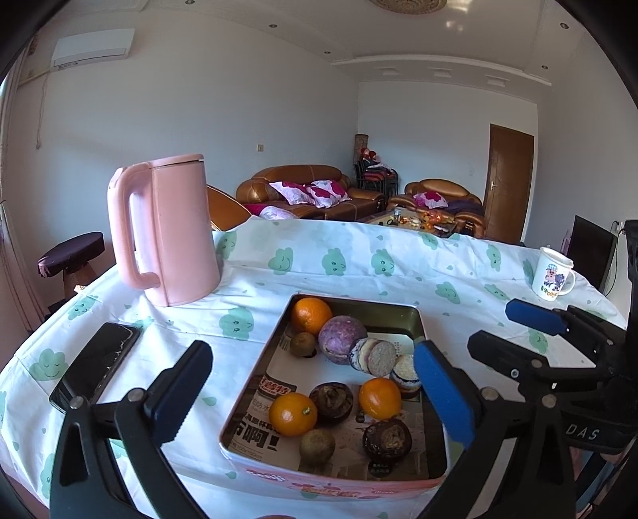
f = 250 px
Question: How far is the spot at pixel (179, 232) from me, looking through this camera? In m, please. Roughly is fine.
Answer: Approximately 0.30 meters.

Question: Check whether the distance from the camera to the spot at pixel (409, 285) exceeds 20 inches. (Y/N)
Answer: N

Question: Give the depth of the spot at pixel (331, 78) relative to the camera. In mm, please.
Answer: That's 3165 millimeters.

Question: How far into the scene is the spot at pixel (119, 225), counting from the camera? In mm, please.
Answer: 214 millimeters or so.

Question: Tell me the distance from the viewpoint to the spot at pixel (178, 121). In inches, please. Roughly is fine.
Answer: Roughly 69 inches.

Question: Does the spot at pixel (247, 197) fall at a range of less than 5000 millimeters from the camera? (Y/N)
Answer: Y

